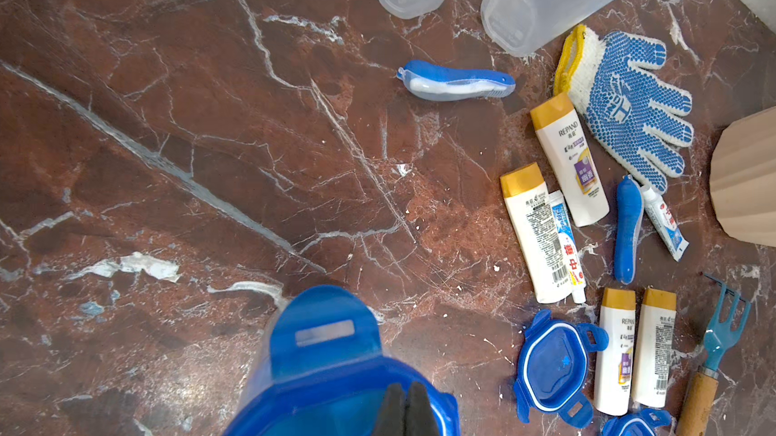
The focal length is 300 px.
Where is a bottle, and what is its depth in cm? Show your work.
Location: (555, 122)
Edge pixels: (547, 101), (595, 222)
Size in the image = sqrt((595 - 547)**2 + (222 - 101)**2) = 130 px
True size ~ 11.8 cm
Depth = focal length * true size / size in the image = 300 * 11.8 / 130 = 27.2 cm
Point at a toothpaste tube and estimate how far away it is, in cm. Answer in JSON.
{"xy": [658, 212], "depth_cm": 34.3}
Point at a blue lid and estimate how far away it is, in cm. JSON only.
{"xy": [552, 359], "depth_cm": 30.8}
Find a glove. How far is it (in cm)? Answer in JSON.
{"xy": [631, 107], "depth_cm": 32.8}
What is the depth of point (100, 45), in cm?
18.3
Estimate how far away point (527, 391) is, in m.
0.29
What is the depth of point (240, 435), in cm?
8.2
